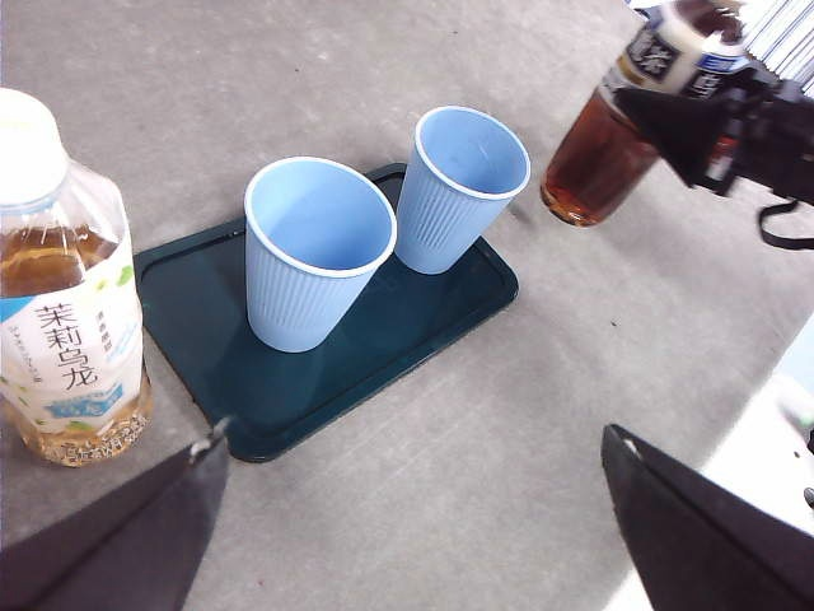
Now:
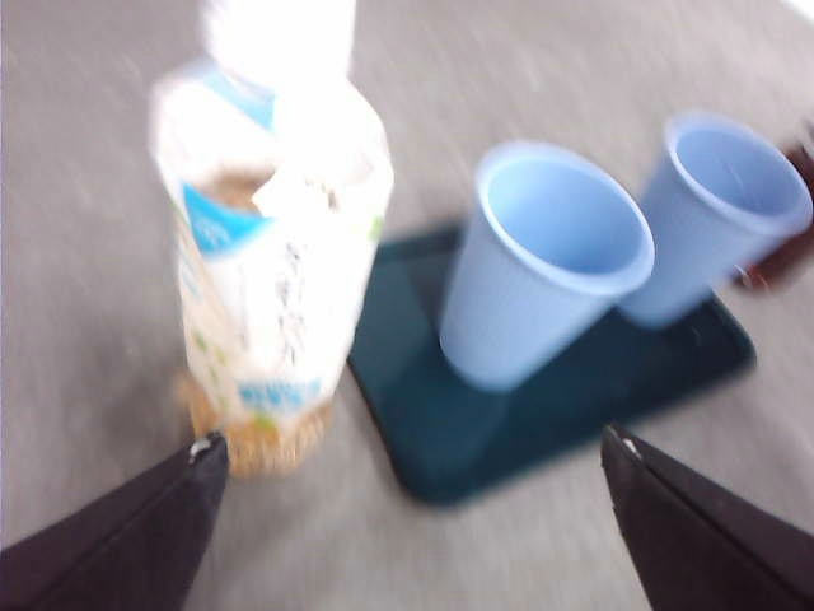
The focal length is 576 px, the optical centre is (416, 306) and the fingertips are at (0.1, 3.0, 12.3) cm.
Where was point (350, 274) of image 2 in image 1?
[113, 311]
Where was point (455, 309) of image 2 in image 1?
[252, 298]
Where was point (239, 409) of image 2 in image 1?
[53, 420]
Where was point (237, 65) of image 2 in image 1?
out of view
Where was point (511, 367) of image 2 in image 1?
[313, 335]
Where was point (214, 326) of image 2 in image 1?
[10, 368]
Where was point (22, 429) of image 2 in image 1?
out of view
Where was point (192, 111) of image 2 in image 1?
out of view
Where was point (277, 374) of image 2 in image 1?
[74, 392]
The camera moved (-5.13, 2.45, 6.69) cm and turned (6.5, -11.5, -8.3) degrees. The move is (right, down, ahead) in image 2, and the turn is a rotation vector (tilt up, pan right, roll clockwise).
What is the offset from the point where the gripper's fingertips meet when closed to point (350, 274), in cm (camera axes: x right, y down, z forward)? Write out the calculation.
In image 1: (113, 311)
Lens distortion: small
Corrected for the turn = (113, 311) rotated by (-6.5, 11.5, 8.3) degrees = (245, 341)
Parallax in x = 245 - 350 = -105 px
Pixels from centre = 245 - 416 = -171 px
Depth = (focal length * move right - pixels from centre * move ahead) / parallax = (576 * (-5.13) - (-171) * 6.69) / (-105) = (-2954.88 - (-1143.99)) / (-105) = -1810.89 / (-105) = 17.2 cm
Right of the camera = (x - centre x) * depth / focal length = (350 - 416) * 17.2 / 576 = -2.0 cm
Down from the camera = (y - centre y) * depth / focal length = (274 - 306) * 17.2 / 576 = -1.0 cm
From the fingertips = (right, down, depth) - fingertips = (-2.0, -1.0, 17.2) - (0.1, 3.0, 12.3) = (-2.1, -4.0, 4.9) cm
Between the fingers? no
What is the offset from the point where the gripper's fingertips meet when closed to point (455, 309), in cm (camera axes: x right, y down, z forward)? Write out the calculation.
In image 1: (252, 298)
Lens distortion: small
Corrected for the turn = (252, 298) rotated by (-6.5, 11.5, 8.3) degrees = (369, 348)
Parallax in x = 369 - 455 = -86 px
Pixels from centre = 369 - 416 = -47 px
Depth = (focal length * move right - pixels from centre * move ahead) / parallax = (576 * (-5.13) - (-47) * 6.69) / (-86) = (-2954.88 - (-314.43)) / (-86) = -2640.45 / (-86) = 30.7 cm
Right of the camera = (x - centre x) * depth / focal length = (455 - 416) * 30.7 / 576 = 2.1 cm
Down from the camera = (y - centre y) * depth / focal length = (309 - 306) * 30.7 / 576 = 0.2 cm
From the fingertips = (right, down, depth) - fingertips = (2.1, 0.2, 30.7) - (0.1, 3.0, 12.3) = (2.0, -2.8, 18.4) cm
Between the fingers? no
